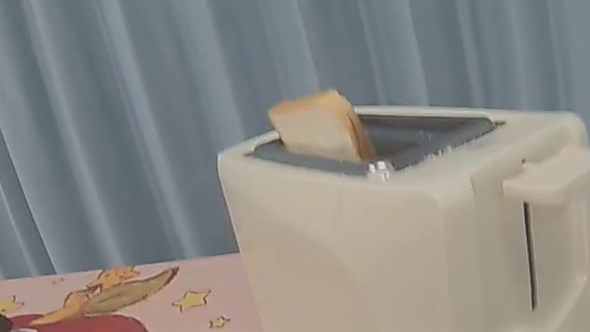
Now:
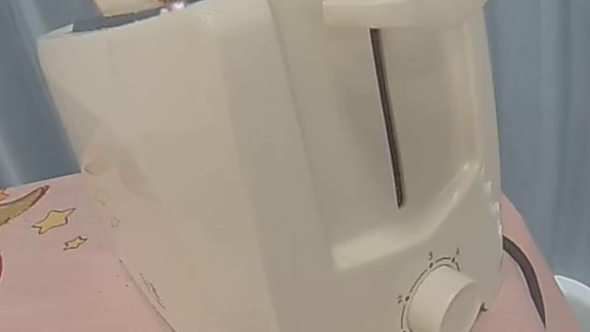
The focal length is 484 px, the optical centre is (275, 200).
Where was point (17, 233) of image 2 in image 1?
[157, 310]
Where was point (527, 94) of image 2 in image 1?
out of view
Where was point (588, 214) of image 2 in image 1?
out of view
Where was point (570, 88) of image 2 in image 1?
out of view
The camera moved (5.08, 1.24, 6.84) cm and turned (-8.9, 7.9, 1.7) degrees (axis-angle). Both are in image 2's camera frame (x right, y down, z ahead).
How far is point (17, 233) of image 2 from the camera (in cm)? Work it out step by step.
In image 1: (157, 310)
Lens distortion: too large to triangulate
Estimated depth ≈ 41.3 cm
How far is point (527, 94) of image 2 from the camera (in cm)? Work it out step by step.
In image 1: out of view, so can't triangulate
Estimated depth ≈ 94.1 cm
